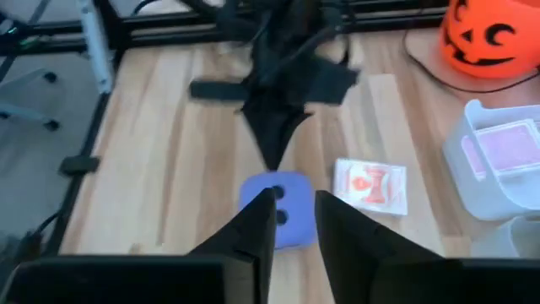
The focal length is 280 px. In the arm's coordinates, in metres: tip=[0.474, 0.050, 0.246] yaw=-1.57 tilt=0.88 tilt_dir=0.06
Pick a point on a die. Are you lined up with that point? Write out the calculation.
Die: pixel (290, 217)
Spot straight below the gripper: (295, 274)
Offset right in the image ≈ -0.003 m
Offset up in the image ≈ 0.046 m
Image right, in the arm's axes = (cos(yaw), sin(yaw)) = (cos(-1.57), sin(-1.57)) = (0.001, -1.000)
Image up, in the arm's axes = (-sin(yaw), cos(yaw)) = (1.000, 0.001)
Move = offset right × image right + offset up × image up = -0.003 × (0.001, -1.000) + 0.046 × (1.000, 0.001) = (0.046, 0.003) m
Goal = tip + move = (0.474, 0.050) + (0.046, 0.003) = (0.520, 0.053) m
Length of the move = √(0.046² + 0.003²) = 0.046 m
Lined up (within 0.02 m)? 0.046 ≥ 0.02, so no
